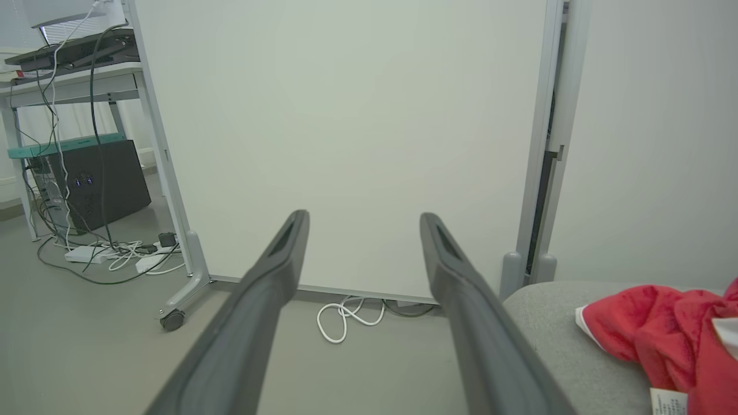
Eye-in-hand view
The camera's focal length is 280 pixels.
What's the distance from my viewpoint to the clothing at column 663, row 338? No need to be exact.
That's 22cm.
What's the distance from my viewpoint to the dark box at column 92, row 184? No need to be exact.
That's 156cm.
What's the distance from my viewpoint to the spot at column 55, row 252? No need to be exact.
That's 135cm.
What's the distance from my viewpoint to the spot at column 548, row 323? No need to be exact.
That's 34cm.
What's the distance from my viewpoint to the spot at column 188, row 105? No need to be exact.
That's 76cm.
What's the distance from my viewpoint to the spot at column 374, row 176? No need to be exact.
That's 71cm.
